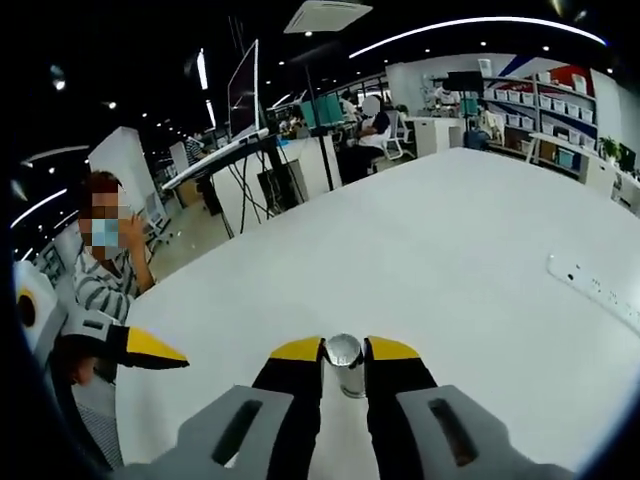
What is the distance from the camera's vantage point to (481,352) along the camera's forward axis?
120 millimetres

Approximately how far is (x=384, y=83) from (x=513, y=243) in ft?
18.943

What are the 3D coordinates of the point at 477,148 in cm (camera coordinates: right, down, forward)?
(236.6, -157.0, 260.9)

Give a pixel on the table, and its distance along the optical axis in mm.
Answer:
[215, 310], 226 mm

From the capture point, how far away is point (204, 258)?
34.3 cm

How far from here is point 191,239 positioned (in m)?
2.422

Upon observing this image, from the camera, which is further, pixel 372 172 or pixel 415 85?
pixel 415 85

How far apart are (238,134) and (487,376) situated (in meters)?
0.674

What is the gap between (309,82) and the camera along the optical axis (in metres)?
1.196

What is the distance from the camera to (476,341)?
129 mm

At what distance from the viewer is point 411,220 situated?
30.0 centimetres

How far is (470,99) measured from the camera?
223.3 centimetres

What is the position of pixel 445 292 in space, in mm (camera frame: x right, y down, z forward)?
(109, 47, 181)

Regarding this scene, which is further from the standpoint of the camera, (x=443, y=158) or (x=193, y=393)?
(x=443, y=158)

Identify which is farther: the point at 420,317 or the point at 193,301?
the point at 193,301

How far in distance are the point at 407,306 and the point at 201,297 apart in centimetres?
26.4

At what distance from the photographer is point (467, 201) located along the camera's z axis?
31.5cm

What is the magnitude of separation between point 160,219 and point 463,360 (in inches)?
192.55
